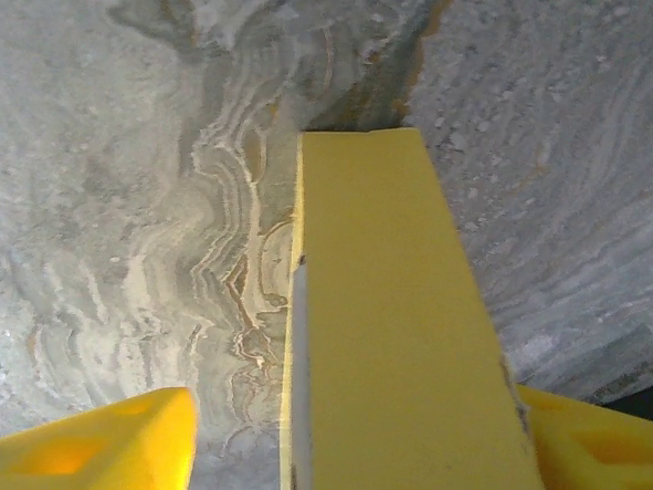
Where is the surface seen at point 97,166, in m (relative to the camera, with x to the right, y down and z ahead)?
(-0.057, -0.020, 0.108)

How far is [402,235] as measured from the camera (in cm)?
8.2

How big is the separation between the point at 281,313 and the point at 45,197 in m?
0.088

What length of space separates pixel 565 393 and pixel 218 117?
11.96 inches

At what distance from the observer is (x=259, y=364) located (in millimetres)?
196

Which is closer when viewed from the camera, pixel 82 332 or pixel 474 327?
pixel 474 327

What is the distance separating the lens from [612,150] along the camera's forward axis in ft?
0.433

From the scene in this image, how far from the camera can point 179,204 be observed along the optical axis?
0.121 meters

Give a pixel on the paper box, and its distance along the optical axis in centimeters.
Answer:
[396,345], 6.6 centimeters

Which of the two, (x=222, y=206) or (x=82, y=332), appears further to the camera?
(x=82, y=332)

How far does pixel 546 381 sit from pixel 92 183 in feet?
0.907

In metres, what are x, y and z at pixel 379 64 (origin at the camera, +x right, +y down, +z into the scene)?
(0.012, -0.042, 0.100)

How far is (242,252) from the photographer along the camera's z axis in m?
0.139

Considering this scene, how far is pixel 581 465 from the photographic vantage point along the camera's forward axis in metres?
0.059

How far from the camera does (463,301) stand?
0.238 ft

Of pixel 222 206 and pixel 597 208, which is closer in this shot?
pixel 222 206

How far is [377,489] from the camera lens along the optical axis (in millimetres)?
53

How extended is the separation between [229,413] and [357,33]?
0.201 m
